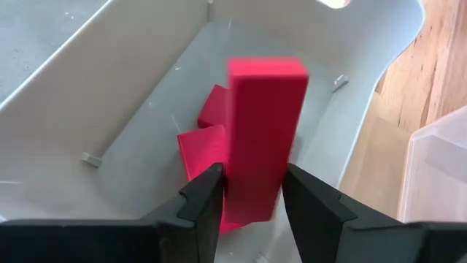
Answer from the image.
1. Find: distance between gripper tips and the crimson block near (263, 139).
The crimson block near (263, 139) lies roughly 3.1 centimetres from the fingertips.
